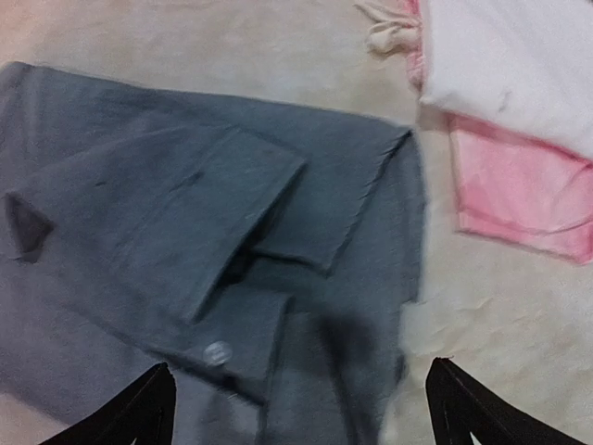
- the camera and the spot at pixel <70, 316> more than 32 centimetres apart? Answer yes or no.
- no
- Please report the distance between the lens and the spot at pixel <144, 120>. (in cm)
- 19.4 centimetres
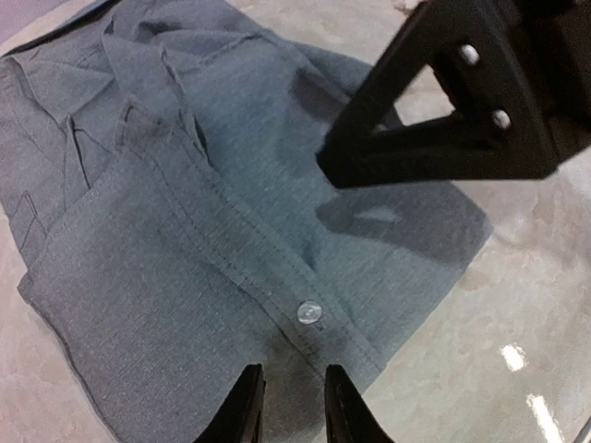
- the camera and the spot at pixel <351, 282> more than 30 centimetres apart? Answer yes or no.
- no
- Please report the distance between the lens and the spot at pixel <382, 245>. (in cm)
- 16.3 centimetres
